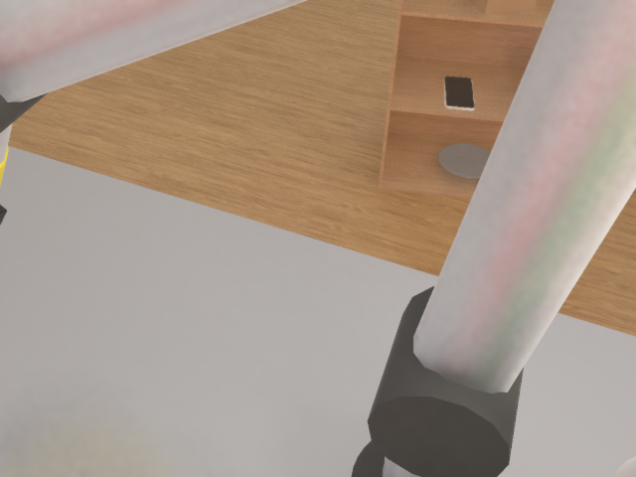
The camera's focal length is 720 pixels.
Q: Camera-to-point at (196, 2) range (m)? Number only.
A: 0.296
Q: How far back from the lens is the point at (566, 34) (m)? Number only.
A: 0.269
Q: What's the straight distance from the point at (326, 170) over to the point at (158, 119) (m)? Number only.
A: 0.574
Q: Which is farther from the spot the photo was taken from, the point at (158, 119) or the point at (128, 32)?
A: point at (158, 119)
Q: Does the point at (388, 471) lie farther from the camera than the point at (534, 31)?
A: No
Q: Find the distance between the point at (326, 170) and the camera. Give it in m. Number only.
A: 2.078
